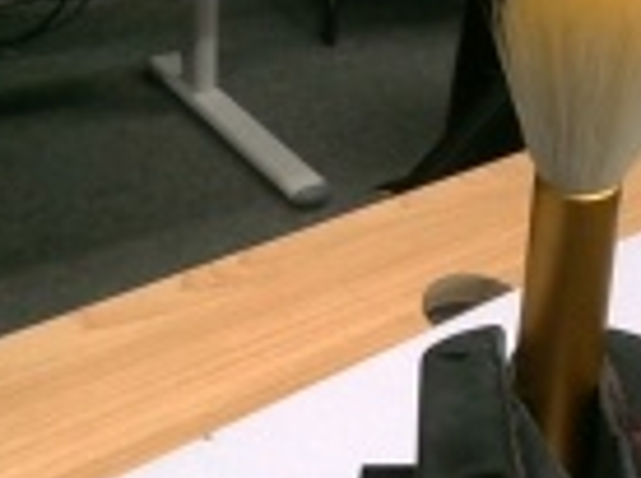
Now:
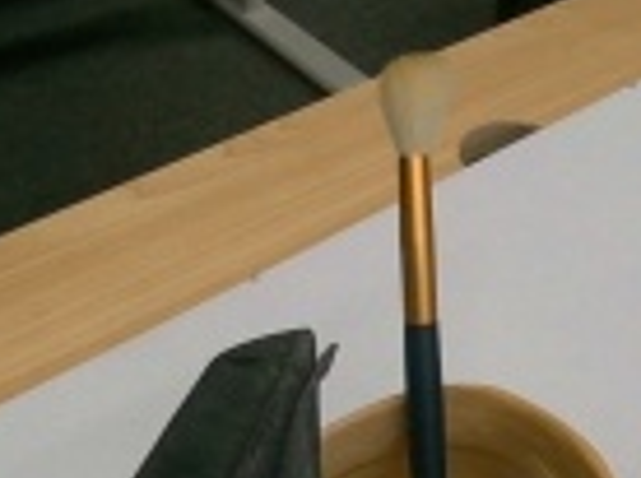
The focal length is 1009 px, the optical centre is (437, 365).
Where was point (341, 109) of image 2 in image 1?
[303, 246]
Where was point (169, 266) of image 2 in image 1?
[115, 408]
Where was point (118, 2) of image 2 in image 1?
[65, 70]
